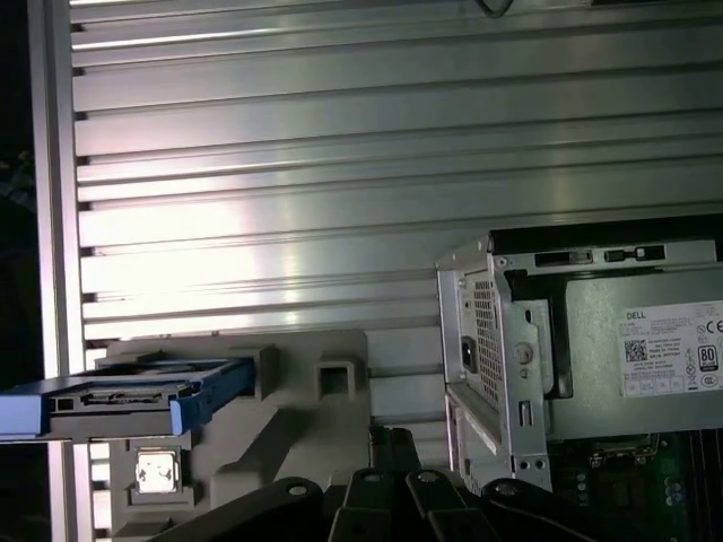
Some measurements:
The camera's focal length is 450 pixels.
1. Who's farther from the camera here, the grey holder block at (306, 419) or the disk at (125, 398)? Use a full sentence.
Of the grey holder block at (306, 419) and the disk at (125, 398), the one sitting further away is the grey holder block.
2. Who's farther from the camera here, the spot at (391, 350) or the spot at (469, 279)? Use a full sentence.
Of the spot at (391, 350) and the spot at (469, 279), the one sitting further away is the spot at (391, 350).
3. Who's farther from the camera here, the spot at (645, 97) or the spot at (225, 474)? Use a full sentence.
Of the spot at (645, 97) and the spot at (225, 474), the one sitting further away is the spot at (645, 97).
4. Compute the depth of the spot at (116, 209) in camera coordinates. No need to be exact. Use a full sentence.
The picture puts the spot at (116, 209) at a depth of 38 cm.
